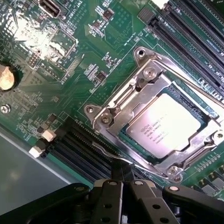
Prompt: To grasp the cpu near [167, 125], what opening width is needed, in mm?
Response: 43 millimeters

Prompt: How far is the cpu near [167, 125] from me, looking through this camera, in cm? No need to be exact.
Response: 15 centimeters

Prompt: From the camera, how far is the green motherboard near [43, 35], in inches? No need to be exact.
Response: 6 inches

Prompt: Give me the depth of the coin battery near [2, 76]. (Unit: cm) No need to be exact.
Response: 15 centimeters

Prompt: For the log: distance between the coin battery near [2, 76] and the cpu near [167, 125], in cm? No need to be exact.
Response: 13 centimeters

